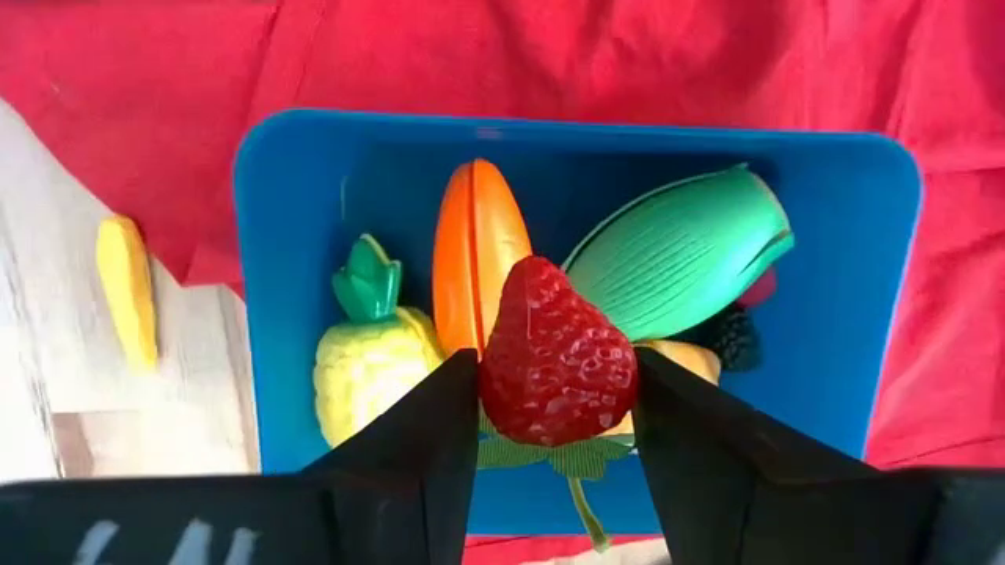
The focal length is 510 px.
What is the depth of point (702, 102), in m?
0.187
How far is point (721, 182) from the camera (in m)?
0.167
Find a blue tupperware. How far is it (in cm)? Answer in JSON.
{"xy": [343, 173], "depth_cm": 18.6}
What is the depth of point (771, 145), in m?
0.148
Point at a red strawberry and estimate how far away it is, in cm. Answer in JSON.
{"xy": [559, 369], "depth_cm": 8.8}
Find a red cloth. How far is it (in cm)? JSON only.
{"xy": [142, 80], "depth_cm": 17.8}
